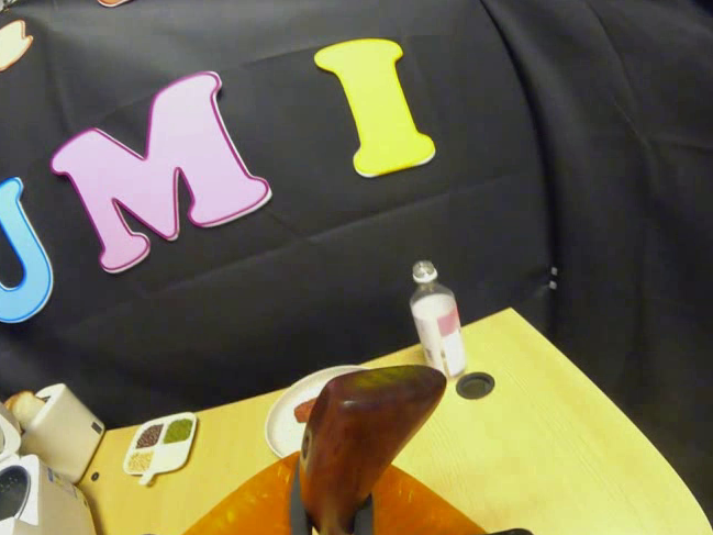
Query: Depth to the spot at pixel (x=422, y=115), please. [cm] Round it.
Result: Its depth is about 60 cm.
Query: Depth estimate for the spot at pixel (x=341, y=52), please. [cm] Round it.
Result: Roughly 53 cm from the viewpoint.
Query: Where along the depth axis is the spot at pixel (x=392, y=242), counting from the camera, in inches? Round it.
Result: About 26 in from the camera.
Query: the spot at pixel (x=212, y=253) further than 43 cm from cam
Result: yes
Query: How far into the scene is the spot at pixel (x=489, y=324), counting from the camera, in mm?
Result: The camera is 571 mm from the spot at pixel (x=489, y=324).
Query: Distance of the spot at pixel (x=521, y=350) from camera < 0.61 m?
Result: yes
